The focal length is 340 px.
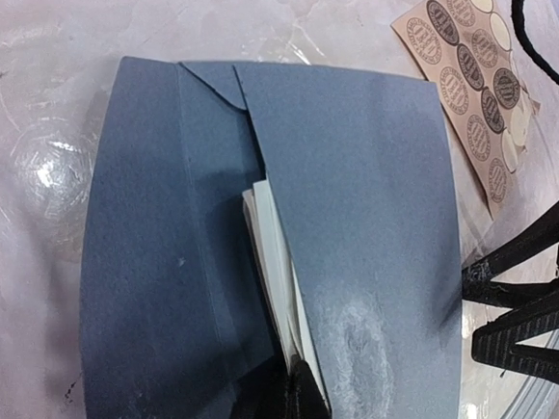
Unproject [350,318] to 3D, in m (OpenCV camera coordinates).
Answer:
(0.023, 0.036, 0.106)

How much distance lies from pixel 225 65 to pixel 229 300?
2.55 inches

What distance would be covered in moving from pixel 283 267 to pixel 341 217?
2.5 centimetres

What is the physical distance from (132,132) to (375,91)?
0.276ft

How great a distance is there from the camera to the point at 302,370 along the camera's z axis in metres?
0.09

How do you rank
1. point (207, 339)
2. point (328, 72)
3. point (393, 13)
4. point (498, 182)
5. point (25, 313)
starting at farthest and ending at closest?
point (498, 182) > point (393, 13) > point (328, 72) > point (207, 339) > point (25, 313)

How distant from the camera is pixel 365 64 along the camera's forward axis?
0.12 m

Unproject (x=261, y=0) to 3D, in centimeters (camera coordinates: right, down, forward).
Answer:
(-0.6, -6.7, 9.6)

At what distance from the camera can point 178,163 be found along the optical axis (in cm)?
8.3

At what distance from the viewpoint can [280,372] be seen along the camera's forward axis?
0.09m

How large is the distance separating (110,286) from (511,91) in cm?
23.5

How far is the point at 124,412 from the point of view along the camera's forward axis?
7.3cm

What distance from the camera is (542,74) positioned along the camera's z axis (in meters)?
0.23

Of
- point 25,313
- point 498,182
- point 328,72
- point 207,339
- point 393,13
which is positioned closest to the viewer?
point 25,313

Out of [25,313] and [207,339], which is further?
[207,339]

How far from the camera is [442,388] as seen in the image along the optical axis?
5.35 inches

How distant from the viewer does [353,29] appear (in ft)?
0.37

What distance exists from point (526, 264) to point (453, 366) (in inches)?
4.01

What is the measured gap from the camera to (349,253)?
106 millimetres

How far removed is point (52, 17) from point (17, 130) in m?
0.03

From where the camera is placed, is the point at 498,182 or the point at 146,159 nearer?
the point at 146,159

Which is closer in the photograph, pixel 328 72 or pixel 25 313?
pixel 25 313

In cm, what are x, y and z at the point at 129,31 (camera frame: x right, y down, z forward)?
(-4.1, -4.8, 7.7)
